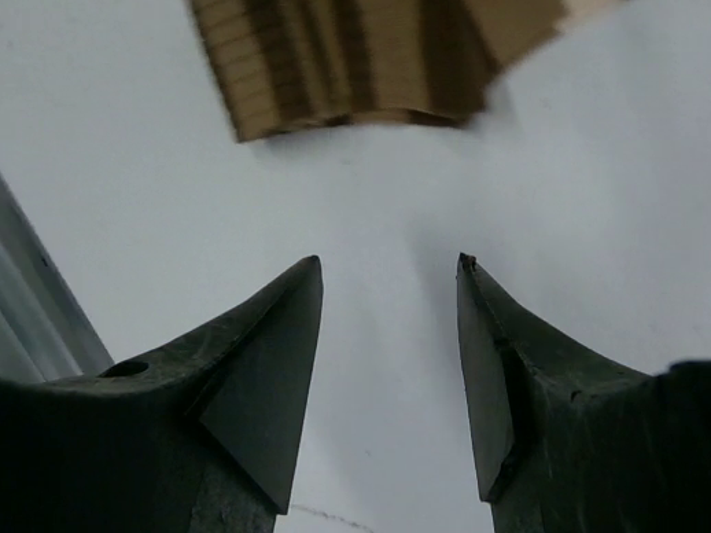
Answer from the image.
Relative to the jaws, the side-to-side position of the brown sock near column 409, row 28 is 6 millimetres to the right.
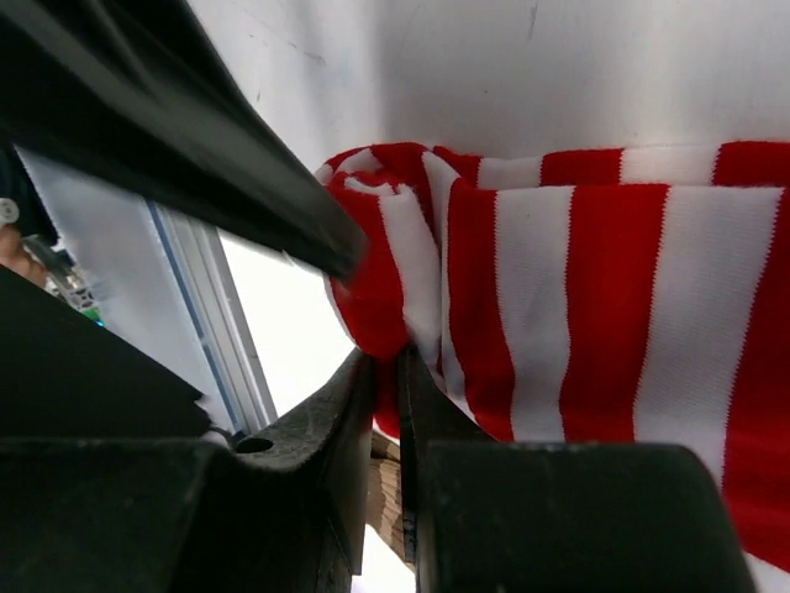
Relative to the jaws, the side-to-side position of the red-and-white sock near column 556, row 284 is 37 millimetres to the right.
